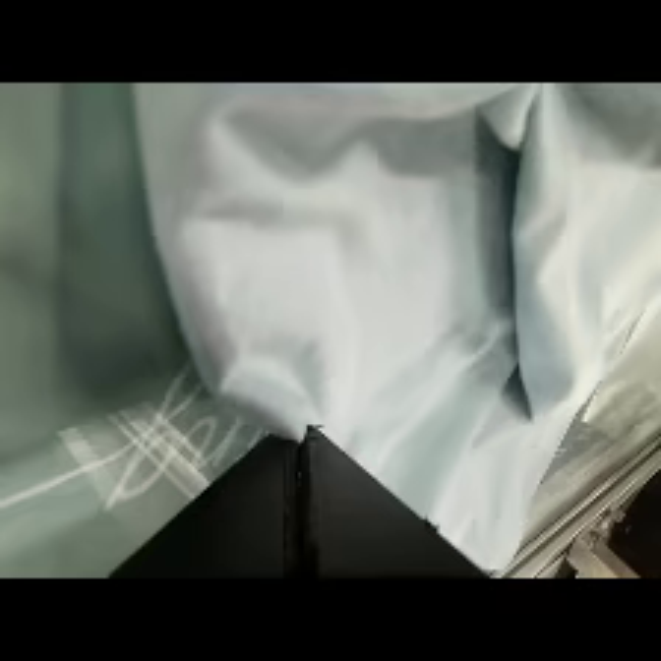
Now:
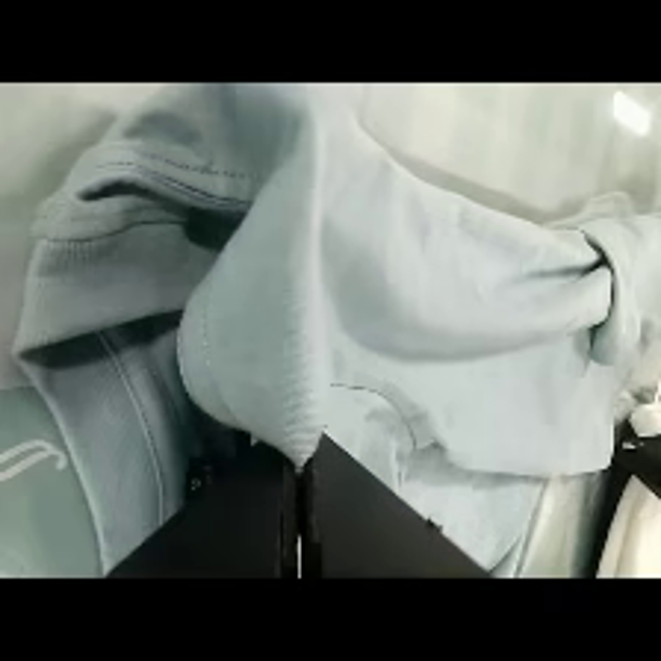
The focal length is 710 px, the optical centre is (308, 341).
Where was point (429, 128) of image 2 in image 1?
out of view
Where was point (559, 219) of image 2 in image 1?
out of view
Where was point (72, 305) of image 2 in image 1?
out of view
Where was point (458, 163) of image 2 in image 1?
out of view
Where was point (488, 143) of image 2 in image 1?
out of view
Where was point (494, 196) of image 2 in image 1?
out of view
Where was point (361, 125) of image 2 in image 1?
out of view
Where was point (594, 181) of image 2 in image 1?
out of view
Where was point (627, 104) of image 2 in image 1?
out of view
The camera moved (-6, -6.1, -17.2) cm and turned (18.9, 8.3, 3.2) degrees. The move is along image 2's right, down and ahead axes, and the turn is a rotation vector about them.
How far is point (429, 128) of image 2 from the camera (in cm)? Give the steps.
In image 1: out of view, so can't triangulate
Estimated depth: about 30.1 cm
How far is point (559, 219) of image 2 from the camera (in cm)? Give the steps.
In image 1: out of view, so can't triangulate
Estimated depth: about 44.9 cm
